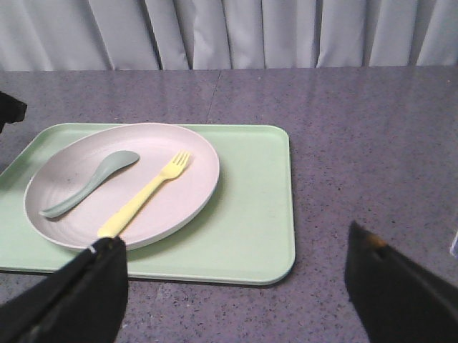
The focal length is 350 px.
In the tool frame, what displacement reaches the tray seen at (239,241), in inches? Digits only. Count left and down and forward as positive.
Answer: -0.3, 5.3, 8.7
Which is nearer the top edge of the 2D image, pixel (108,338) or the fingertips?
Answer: the fingertips
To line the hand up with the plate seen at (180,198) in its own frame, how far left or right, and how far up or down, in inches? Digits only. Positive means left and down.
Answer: 2.4, 4.6
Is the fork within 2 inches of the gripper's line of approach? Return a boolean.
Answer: false
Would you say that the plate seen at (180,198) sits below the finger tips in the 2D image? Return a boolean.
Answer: false
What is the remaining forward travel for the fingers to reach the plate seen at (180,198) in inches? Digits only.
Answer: 11.2
